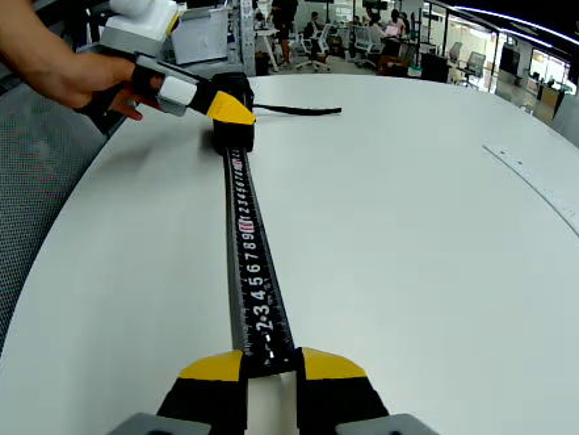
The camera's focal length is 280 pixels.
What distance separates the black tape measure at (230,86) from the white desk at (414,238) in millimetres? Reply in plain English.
Looks like 234 mm.
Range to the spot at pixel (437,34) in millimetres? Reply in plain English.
Close to 4342 mm.
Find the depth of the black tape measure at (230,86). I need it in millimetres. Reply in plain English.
269 mm from the camera.
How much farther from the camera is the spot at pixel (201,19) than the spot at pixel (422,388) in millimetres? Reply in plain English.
Just about 843 mm.
